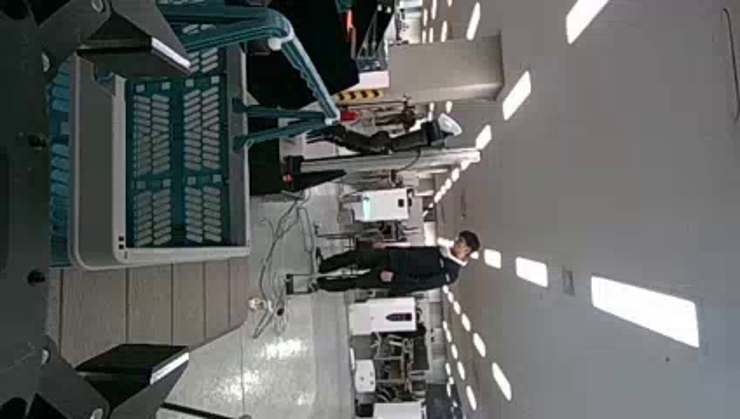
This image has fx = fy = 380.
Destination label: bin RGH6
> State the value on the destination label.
The destination label's value is RGH6.
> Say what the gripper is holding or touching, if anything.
The gripper doesn't appear to be holding anything, as its jaws are open and apart.
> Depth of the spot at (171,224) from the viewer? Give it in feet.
approximately 1.4 ft
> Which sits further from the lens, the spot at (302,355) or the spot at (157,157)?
the spot at (302,355)
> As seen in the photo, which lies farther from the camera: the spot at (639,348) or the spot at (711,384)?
the spot at (639,348)
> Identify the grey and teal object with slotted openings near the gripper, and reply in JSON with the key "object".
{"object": "plastic basket"}
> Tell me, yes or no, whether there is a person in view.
Yes, a person in dark clothes is standing in the background.
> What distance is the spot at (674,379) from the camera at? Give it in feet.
approximately 7.8 ft
